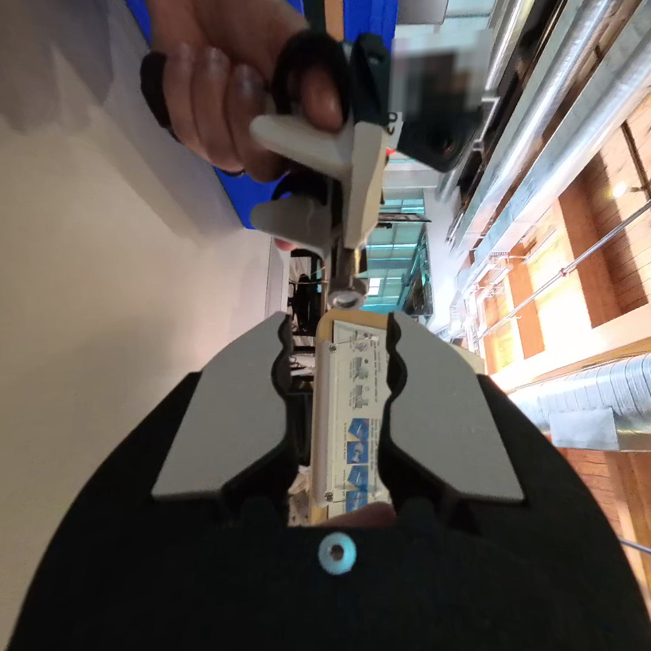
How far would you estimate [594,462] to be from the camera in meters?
3.107

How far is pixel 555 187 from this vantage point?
309.9cm

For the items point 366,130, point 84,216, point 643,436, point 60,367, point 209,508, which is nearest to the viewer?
point 209,508

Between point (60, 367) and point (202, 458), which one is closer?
point (202, 458)

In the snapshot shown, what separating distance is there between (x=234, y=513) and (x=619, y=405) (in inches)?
105.14

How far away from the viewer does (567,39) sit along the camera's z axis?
2.626 meters

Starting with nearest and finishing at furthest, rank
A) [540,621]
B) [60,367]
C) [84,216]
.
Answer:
1. [540,621]
2. [60,367]
3. [84,216]

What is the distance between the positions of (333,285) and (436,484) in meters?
0.090

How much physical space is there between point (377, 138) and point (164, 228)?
0.215 meters

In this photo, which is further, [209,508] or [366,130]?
[366,130]

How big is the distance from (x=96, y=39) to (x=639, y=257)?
388.1 centimetres

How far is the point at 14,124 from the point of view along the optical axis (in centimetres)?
16.0

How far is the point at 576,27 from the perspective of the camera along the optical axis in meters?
2.534

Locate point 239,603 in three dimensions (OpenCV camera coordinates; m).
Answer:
(-0.012, 0.039, 0.043)

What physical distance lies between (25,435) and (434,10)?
4535 millimetres

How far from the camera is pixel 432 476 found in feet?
0.204

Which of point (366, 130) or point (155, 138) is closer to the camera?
point (366, 130)

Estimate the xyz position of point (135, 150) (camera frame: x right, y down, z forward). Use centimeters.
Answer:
(-14.0, -12.9, 24.4)

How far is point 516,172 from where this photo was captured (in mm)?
3848

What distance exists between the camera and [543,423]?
2.670 meters

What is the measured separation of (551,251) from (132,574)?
4.916 m

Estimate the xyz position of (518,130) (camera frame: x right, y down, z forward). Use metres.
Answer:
(2.143, -2.134, 3.423)

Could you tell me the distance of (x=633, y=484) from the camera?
2.350 meters
